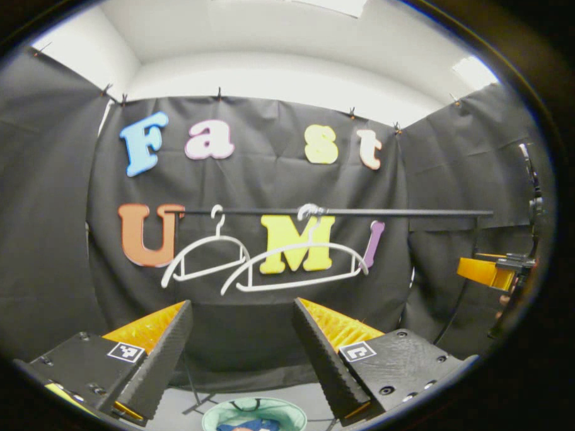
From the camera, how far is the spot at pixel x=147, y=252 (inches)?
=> About 25.6 inches
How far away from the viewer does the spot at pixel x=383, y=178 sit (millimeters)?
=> About 967 millimeters
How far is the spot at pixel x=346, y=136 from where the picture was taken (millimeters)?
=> About 921 millimeters
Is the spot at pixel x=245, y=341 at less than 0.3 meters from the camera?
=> No
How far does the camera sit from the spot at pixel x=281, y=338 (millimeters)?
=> About 822 millimeters
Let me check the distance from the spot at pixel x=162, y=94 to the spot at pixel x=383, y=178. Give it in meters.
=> About 1.247 meters
